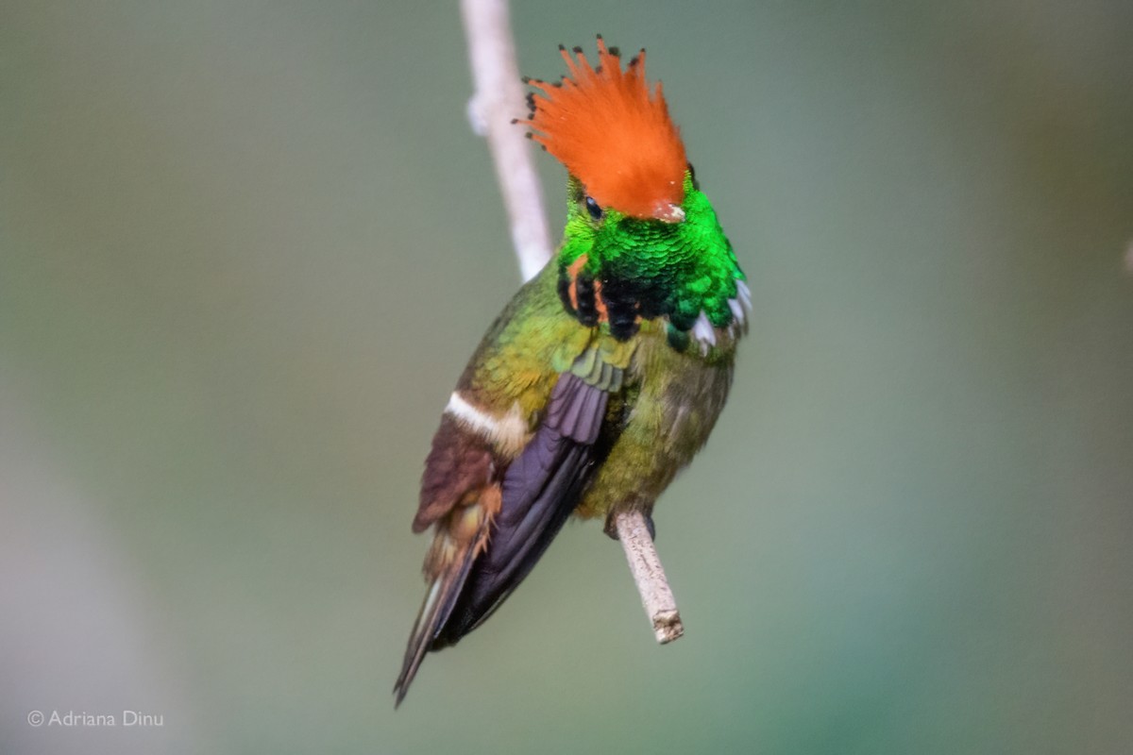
the hummingbird longest visible dimension - 6cm
the hummingbird breadth - 2cm
